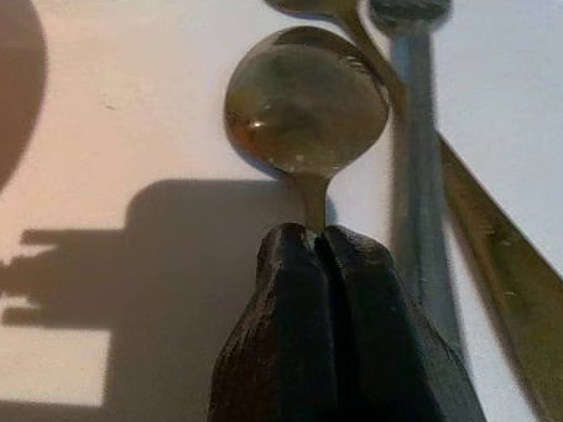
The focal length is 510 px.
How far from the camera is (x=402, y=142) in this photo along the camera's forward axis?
4.89 inches

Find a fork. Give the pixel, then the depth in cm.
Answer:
(415, 99), 13.1 cm

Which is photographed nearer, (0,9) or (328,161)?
(328,161)

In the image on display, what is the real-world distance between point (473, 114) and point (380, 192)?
3.5 centimetres

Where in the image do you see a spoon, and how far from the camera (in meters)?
(307, 109), 0.132 meters

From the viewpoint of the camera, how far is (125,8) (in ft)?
0.548

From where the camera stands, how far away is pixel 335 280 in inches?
3.23

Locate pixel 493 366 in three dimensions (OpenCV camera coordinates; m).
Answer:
(0.040, 0.029, 0.095)

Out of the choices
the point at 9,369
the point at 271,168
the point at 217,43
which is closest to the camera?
the point at 9,369

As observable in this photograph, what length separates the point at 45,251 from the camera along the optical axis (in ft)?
0.393

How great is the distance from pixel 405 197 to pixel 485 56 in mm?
54

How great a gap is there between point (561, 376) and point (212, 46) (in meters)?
0.123

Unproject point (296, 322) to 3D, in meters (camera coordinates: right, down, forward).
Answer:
(0.002, 0.015, 0.066)

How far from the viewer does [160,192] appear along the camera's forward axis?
4.92 inches

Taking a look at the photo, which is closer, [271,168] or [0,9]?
[271,168]

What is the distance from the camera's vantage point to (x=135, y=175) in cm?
12.9

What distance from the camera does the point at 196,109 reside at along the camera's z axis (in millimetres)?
138

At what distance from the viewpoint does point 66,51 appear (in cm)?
15.8

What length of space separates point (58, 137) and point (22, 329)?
5.5 centimetres
